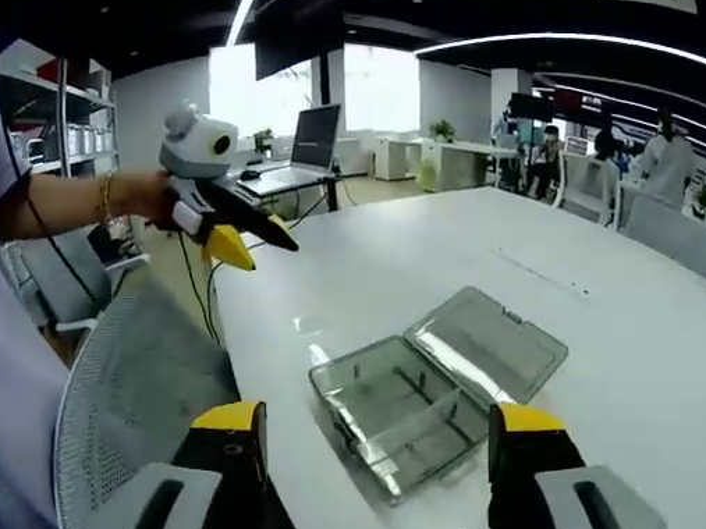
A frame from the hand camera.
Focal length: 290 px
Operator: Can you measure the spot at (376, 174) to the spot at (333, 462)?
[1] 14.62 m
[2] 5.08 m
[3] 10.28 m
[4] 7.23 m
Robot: [2]
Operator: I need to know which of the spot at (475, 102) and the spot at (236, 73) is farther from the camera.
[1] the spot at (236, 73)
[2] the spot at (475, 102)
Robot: [2]
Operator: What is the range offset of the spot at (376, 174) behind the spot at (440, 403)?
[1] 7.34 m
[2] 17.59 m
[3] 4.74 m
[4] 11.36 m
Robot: [3]
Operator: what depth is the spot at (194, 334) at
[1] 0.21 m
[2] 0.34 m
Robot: [2]
